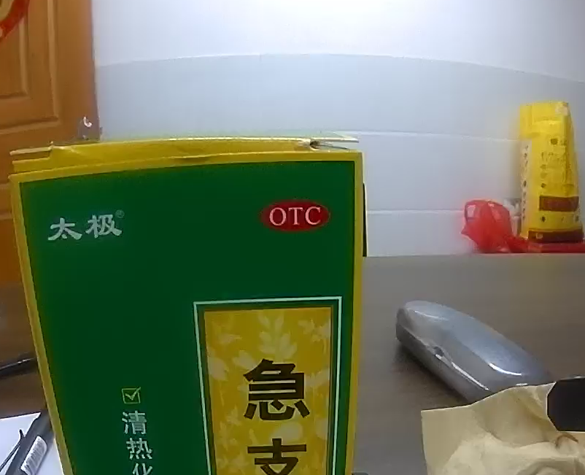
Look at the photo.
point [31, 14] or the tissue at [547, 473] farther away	point [31, 14]
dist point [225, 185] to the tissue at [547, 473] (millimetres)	187
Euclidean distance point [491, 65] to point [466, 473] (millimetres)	2024
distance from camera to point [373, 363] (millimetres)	372
